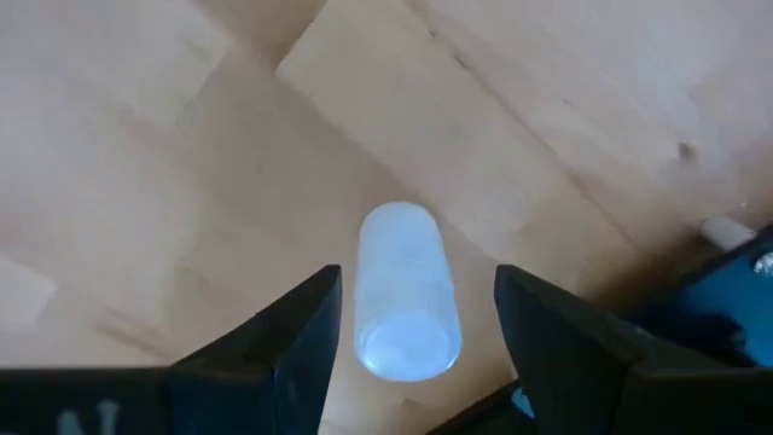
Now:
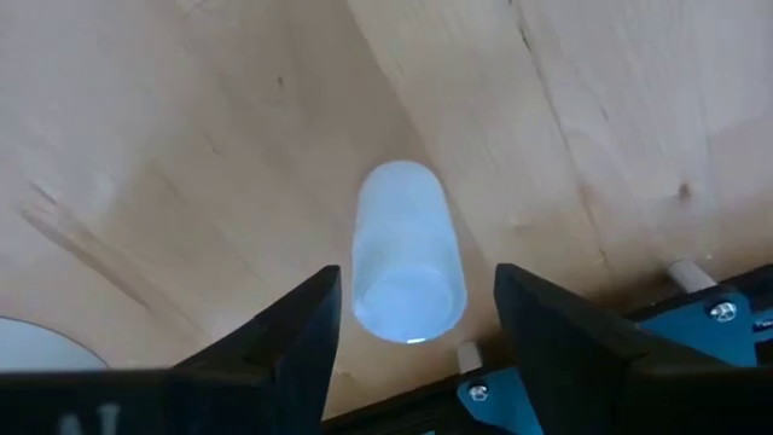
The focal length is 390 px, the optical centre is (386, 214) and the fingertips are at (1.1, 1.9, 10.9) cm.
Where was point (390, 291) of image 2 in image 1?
[391, 338]
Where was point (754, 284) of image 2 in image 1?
out of view
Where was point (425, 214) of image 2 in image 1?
[411, 254]
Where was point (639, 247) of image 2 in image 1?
[659, 215]
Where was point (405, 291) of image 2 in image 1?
[404, 336]
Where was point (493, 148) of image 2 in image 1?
[469, 165]
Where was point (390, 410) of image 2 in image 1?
[462, 426]
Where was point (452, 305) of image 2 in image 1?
[448, 342]
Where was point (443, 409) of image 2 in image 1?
[502, 420]
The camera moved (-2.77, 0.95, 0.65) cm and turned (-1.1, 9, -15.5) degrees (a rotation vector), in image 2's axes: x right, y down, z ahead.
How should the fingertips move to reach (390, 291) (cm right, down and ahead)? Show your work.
Same point in image 1: (391, 338)
Lens distortion: small
With the camera's turn undone = (391, 338) rotated by (1.1, -9, 15.5) degrees = (297, 320)
Disparity in x = 297 - 390 = -93 px
Pixels from centre = 297 - 386 = -89 px
Depth = (focal length × move right - pixels from centre × move ahead) / disparity = (390 × (-2.77) - (-89) × 0.65) / (-93) = (-1080.3 - (-57.85)) / (-93) = -1022.45 / (-93) = 11.0 cm
Right of the camera = (x - centre x) × depth / focal length = (390 - 386) × 11.0 / 390 = 0.1 cm
Down from the camera = (y - centre y) × depth / focal length = (291 - 214) × 11.0 / 390 = 2.2 cm
From the fingertips = (right, down, depth) - fingertips = (0.1, 2.2, 11.0) - (1.1, 1.9, 10.9) = (-1.0, 0.3, 0.1) cm
Between the fingers? yes
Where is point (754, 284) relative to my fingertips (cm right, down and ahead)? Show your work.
Same point in image 1: out of view, so can't triangulate
Depth by eye ≈ 16.5 cm
Right of the camera ≈ 15.8 cm
Down from the camera ≈ 3.0 cm
From the fingertips = (right, down, depth) - fingertips = (15.8, 3.0, 16.5) - (1.1, 1.9, 10.9) = (14.7, 1.1, 5.6) cm
Between the fingers? no
